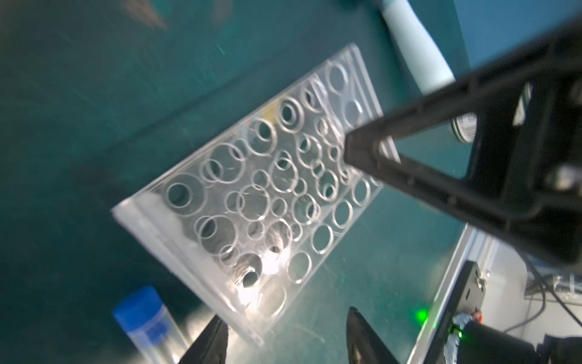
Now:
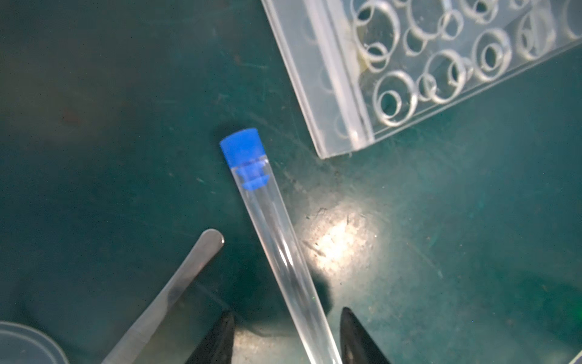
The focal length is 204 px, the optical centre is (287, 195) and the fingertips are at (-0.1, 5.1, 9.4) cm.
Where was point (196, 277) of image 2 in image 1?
out of view
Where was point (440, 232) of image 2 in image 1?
[319, 310]
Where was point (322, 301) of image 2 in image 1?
out of view
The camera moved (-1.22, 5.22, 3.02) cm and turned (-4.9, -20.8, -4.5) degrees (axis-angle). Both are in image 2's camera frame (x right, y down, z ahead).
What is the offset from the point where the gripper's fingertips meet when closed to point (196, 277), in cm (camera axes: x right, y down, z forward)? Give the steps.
Match in image 1: out of view, so can't triangulate
Estimated depth ≈ 9.3 cm
Right of the camera ≈ -4.1 cm
Down from the camera ≈ 3.5 cm
Offset = (right, down, depth) - fingertips = (-4.1, 3.5, 9.3) - (-0.1, 5.1, 9.4) = (-4.0, -1.6, -0.1) cm
If I closed now, would that point be between the fingertips? maybe
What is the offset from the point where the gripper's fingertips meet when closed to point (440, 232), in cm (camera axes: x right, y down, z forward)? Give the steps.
Match in image 1: (319, 310)
Lens distortion: small, but non-square pixels can throw off triangulation
Estimated depth ≈ 11.3 cm
Right of the camera ≈ 8.5 cm
Down from the camera ≈ 1.9 cm
Offset = (right, down, depth) - fingertips = (8.5, 1.9, 11.3) - (-0.1, 5.1, 9.4) = (8.6, -3.2, 1.9) cm
If I closed now, would that point be between the fingertips? no
